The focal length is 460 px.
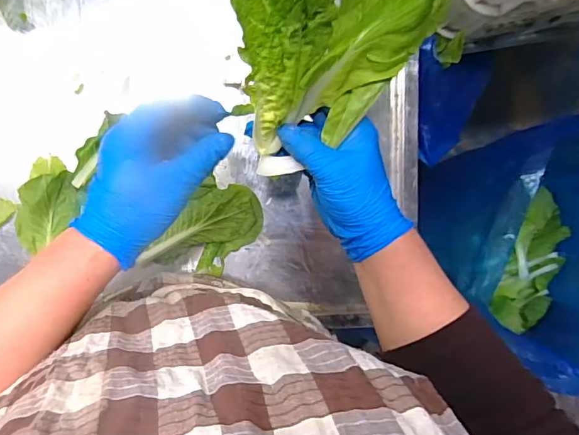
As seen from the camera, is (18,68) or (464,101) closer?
(18,68)

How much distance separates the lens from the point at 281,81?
365 mm

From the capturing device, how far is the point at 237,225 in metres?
0.563

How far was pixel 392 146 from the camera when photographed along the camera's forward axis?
2.025 ft

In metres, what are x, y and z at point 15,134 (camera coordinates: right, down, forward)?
(-0.351, -0.107, 0.544)

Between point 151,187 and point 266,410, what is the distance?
171 mm

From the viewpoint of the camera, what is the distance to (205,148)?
0.331 metres

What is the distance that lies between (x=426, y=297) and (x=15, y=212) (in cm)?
49.3

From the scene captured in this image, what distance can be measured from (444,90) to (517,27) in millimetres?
163

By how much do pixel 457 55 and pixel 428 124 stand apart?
0.301ft

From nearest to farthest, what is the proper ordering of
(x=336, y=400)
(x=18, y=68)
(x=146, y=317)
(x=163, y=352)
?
(x=336, y=400), (x=163, y=352), (x=146, y=317), (x=18, y=68)

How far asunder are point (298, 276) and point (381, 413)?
1.263 ft

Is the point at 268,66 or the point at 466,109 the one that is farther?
the point at 466,109

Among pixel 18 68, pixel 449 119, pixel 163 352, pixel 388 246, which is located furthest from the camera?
pixel 449 119

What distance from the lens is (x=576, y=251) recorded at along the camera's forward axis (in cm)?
90.3

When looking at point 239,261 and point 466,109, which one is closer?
point 239,261

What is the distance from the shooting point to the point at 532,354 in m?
0.661

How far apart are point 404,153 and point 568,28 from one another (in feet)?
1.286

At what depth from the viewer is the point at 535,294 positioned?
96.3 cm

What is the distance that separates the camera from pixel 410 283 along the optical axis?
39.5 cm

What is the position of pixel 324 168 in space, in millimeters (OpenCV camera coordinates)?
(24, -39, 380)

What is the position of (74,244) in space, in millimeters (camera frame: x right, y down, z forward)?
(-151, 18, 302)

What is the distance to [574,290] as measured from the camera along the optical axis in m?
0.907
